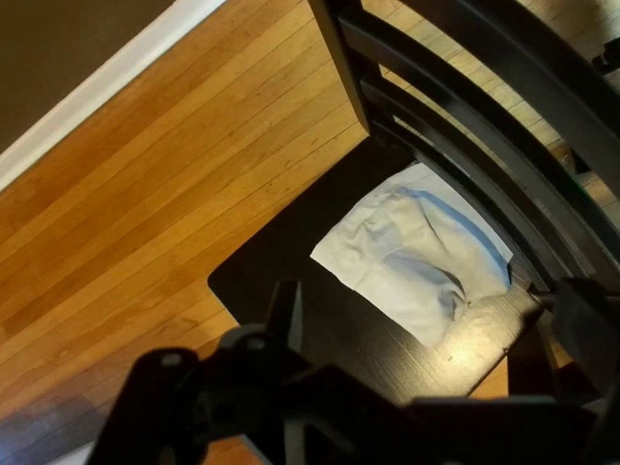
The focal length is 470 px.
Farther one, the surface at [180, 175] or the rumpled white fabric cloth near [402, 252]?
The surface at [180, 175]

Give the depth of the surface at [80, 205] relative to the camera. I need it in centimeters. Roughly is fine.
165 cm

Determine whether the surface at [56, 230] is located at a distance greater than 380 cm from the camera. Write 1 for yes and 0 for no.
0

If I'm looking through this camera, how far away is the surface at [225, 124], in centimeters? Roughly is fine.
143 cm

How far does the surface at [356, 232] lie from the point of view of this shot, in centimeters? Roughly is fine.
77 cm

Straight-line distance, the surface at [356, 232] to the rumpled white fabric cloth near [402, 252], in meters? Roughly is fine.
0.08 m

